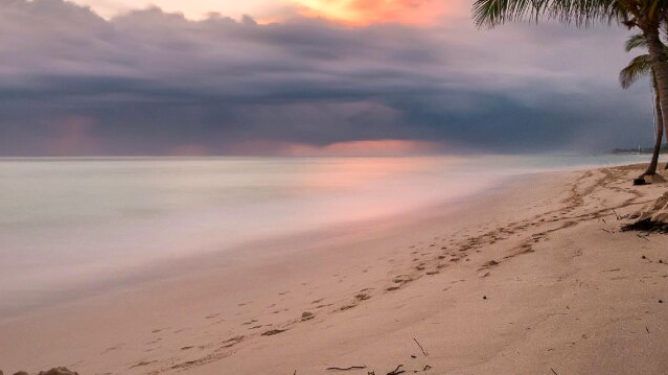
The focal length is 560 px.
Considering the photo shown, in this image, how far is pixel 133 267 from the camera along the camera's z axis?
37.8ft

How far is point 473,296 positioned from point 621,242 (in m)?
2.91

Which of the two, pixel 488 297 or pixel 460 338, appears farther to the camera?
pixel 488 297

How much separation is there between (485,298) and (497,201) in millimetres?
16333

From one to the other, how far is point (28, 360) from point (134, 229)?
12013mm

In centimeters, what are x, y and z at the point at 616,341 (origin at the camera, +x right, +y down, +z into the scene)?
(198, 108, 393)

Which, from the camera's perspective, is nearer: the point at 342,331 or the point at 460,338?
the point at 460,338

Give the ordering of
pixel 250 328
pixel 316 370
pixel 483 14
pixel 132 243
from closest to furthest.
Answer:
pixel 316 370, pixel 250 328, pixel 483 14, pixel 132 243

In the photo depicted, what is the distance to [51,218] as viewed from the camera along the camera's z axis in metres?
21.4

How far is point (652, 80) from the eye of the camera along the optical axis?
29329 millimetres

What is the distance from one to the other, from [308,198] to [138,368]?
22.3 m

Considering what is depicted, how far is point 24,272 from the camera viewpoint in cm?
1157

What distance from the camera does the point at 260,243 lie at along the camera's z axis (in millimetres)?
13841

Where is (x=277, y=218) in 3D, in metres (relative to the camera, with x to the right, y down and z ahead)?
(-1.96, 1.09, 19.36)

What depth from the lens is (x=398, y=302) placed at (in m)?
6.23

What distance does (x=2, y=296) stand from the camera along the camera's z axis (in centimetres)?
958

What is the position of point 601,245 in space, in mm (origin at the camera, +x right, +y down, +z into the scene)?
(3563, 778, 7414)

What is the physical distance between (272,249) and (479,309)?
806 cm

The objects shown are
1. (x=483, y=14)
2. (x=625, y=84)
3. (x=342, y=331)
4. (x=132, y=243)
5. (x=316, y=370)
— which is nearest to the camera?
(x=316, y=370)

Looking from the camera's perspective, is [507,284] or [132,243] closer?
[507,284]

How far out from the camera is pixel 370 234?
14.0 metres

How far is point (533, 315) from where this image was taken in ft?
15.6

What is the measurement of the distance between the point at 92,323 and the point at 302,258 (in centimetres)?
444
